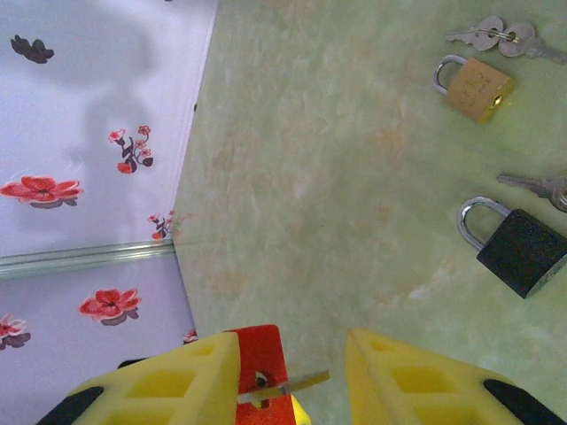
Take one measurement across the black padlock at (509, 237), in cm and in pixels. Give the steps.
Physical span ≈ 3.1 cm
Opposite edges: (486, 266), (529, 215)
Apparent span = √((529 - 486)² + (266 - 215)²) = 67 px
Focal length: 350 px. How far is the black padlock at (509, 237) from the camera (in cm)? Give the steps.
Depth = focal length · physical span / apparent span = 350 · 3.1 / 67 = 16.2 cm
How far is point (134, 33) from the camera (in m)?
0.45
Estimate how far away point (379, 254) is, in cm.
24.7
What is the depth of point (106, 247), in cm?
78.9
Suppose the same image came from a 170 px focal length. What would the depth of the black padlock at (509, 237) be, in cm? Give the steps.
Depth = focal length · physical span / apparent span = 170 · 3.1 / 67 = 7.9 cm
